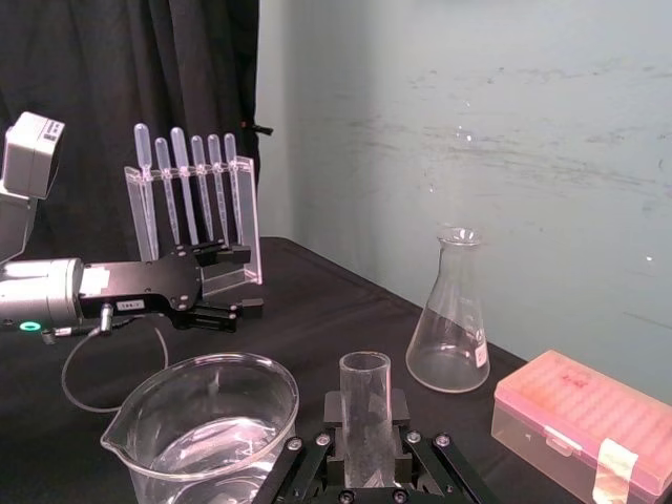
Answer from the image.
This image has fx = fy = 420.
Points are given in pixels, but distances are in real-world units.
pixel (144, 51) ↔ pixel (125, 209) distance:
404 millimeters
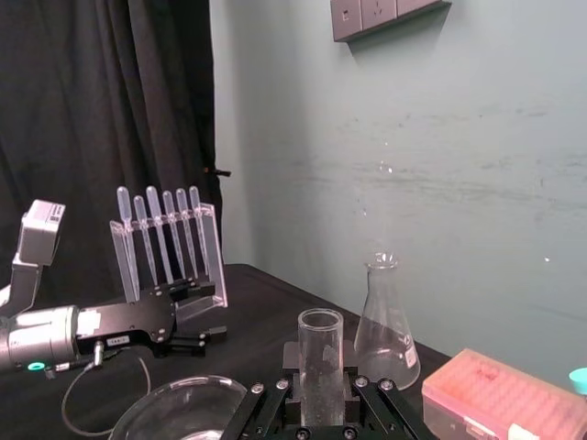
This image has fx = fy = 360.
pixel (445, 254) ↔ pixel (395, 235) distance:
129 millimeters
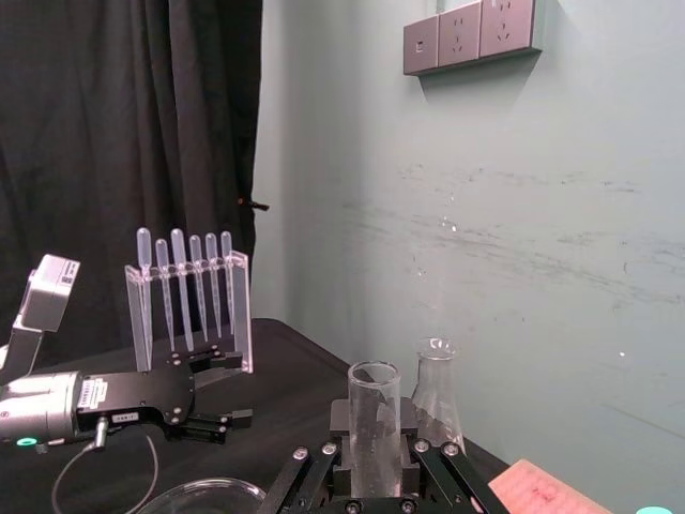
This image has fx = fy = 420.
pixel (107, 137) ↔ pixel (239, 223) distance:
385 millimeters
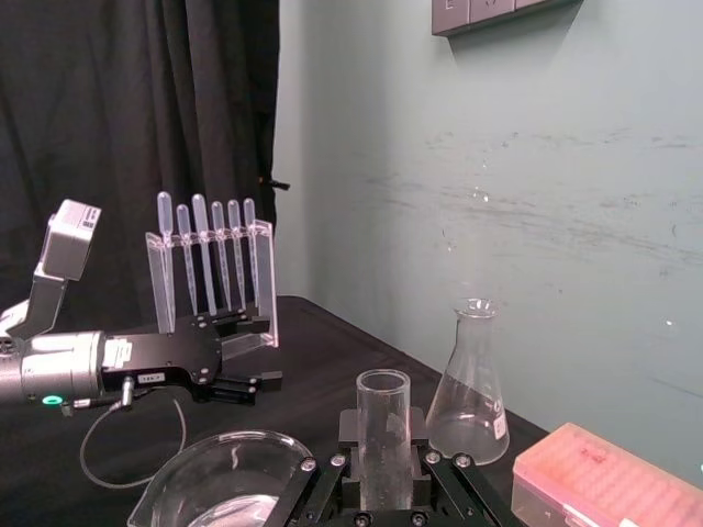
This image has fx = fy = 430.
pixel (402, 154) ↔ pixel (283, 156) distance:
584 millimeters
